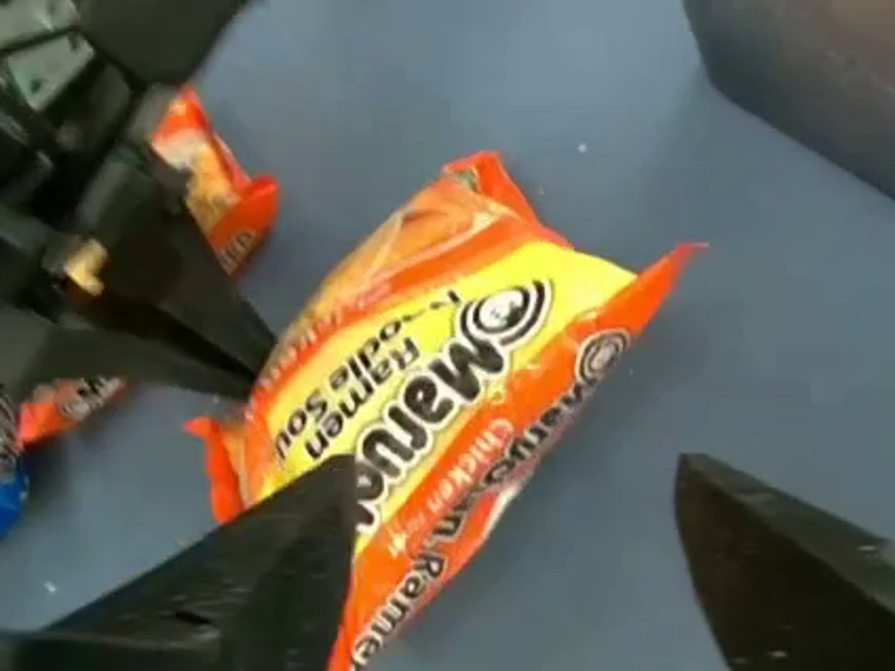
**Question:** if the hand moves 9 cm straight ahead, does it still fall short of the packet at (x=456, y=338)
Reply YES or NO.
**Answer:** NO.

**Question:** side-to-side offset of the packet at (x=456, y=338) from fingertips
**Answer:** 1.3 cm left.

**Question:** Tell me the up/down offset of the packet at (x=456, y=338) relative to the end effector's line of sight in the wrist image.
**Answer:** 0.8 cm up.

